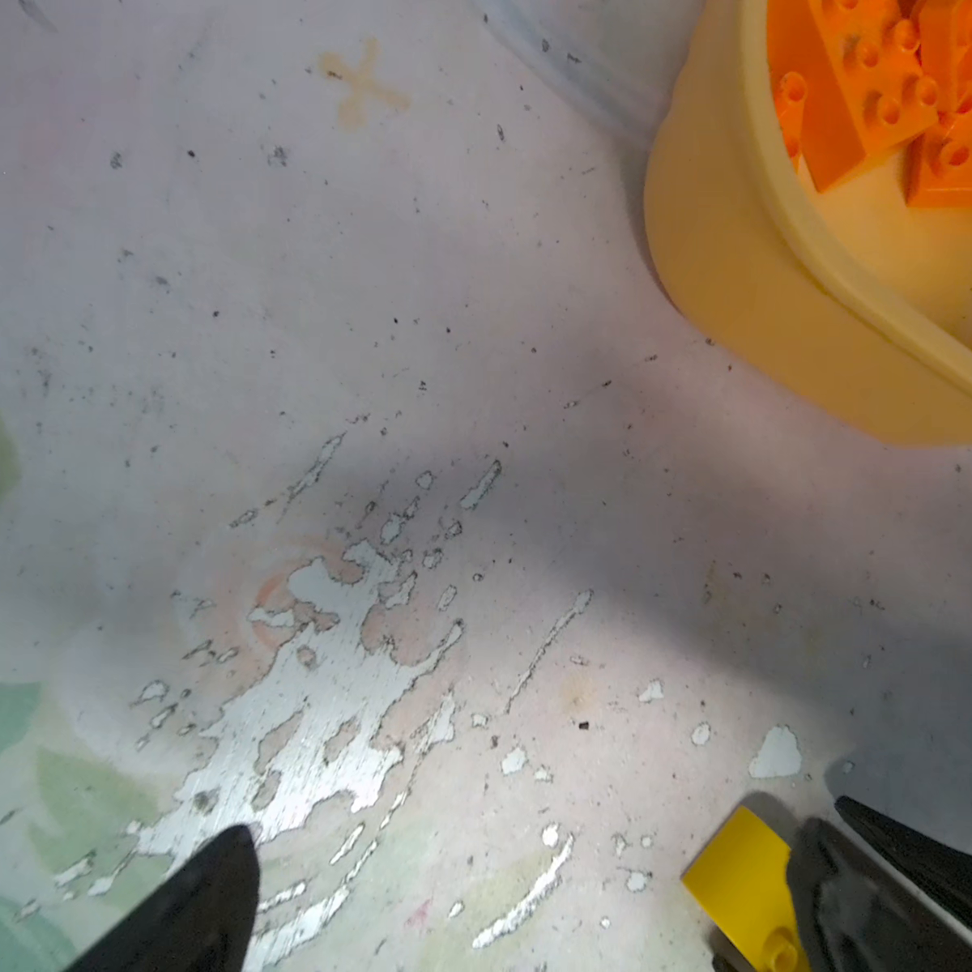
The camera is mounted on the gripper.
Operator: Looking at the image, how far left or right of the fingertips is the yellow tub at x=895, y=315, in millimeters? Roughly is fine. Answer in JSON. Count right as positive.
Robot: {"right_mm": 79}
Operator: does the gripper need to shift left to line up with the orange lego at x=846, y=42
Answer in JSON.
Robot: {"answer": false}
Operator: Depth of the orange lego at x=846, y=42 from the viewer, in millimeters? Roughly is fine. Answer in JSON.
Robot: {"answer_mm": 162}
Operator: What forward distance along the gripper's axis separates the fingertips from the yellow tub, in millimeters? Roughly is fine. Answer in JSON.
Robot: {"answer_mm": 57}
